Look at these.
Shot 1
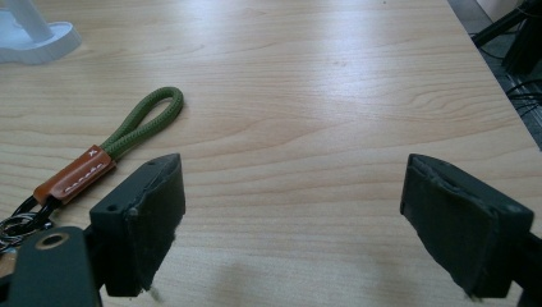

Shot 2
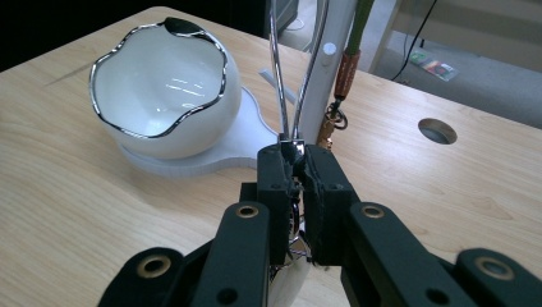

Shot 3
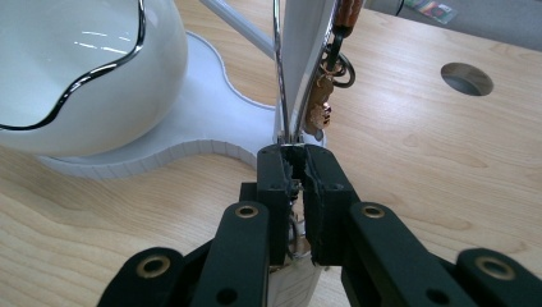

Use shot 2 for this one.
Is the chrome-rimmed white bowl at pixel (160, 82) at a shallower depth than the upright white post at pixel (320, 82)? nope
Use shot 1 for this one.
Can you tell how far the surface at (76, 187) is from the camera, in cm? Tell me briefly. It's 14.4 cm away.
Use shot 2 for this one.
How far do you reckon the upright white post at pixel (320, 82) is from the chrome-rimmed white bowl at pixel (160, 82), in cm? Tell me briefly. Approximately 18.1 cm.
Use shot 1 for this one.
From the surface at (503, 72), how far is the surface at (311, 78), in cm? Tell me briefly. Best guess: 133.4 cm.
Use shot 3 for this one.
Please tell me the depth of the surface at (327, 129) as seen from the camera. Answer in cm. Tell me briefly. Somewhere near 22.7 cm.
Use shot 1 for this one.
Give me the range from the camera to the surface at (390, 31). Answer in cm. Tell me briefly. 22.7 cm from the camera.
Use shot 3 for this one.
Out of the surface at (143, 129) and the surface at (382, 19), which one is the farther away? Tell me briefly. My answer is the surface at (382, 19).
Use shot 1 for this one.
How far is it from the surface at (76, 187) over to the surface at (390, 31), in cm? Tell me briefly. That's roughly 24.7 cm.
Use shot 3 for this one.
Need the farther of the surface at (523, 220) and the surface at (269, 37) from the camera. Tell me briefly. That's the surface at (523, 220).
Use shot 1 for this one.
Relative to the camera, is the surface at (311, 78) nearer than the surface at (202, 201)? nope
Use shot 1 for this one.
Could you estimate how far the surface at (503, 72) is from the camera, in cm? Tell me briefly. Roughly 112.4 cm.
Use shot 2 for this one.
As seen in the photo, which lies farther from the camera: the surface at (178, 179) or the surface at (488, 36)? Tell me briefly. The surface at (488, 36) sits farther back.
